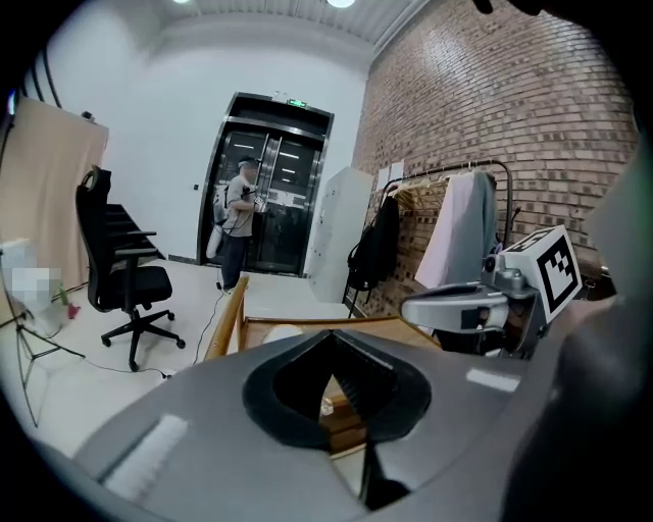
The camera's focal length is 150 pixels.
Please identify which of pixel (442, 274) and the person is nearest the camera.
pixel (442, 274)
Pixel (268, 244) and pixel (201, 270): distance (meters)? Number only.
1.26
Is pixel (378, 186) in front of pixel (454, 147), as seen from the camera?
No.
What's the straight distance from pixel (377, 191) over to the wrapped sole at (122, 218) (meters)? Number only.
Not found.
